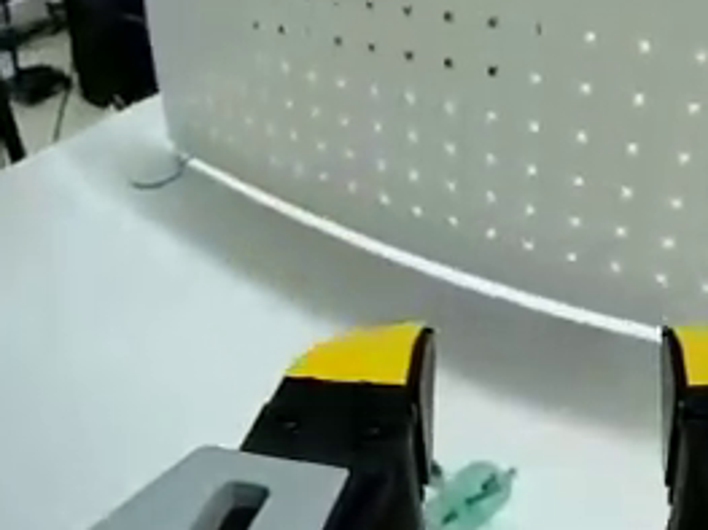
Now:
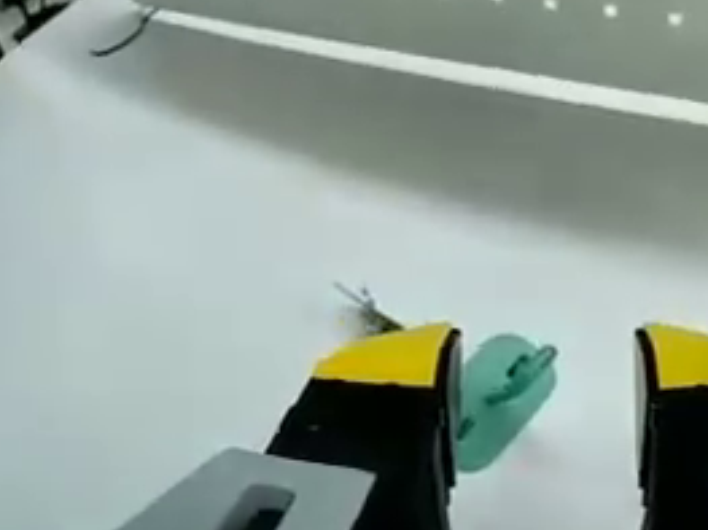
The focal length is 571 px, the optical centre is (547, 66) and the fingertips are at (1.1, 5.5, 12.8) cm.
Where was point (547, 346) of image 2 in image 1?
[511, 469]
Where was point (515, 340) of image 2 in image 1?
[487, 466]
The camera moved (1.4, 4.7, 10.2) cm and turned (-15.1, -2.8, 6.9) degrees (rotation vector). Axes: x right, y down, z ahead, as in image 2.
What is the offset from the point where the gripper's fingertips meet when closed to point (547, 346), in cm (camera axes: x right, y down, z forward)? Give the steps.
Same point in image 1: (511, 469)
Lens distortion: too large to triangulate
Depth ≈ 15.7 cm
Right of the camera ≈ 0.0 cm
Down from the camera ≈ 8.4 cm
Offset = (right, down, depth) − fingertips = (0.0, 8.4, 15.7) − (1.1, 5.5, 12.8) = (-1.1, 2.9, 2.9) cm
If I closed now, would that point be between the fingertips? no
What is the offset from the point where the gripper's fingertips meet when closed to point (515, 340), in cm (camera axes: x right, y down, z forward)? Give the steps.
Same point in image 1: (487, 466)
Lens distortion: too large to triangulate
Depth ≈ 15.6 cm
Right of the camera ≈ -0.9 cm
Down from the camera ≈ 8.2 cm
Offset = (right, down, depth) − fingertips = (-0.9, 8.2, 15.6) − (1.1, 5.5, 12.8) = (-2.0, 2.7, 2.8) cm
If I closed now, would that point be between the fingertips? no
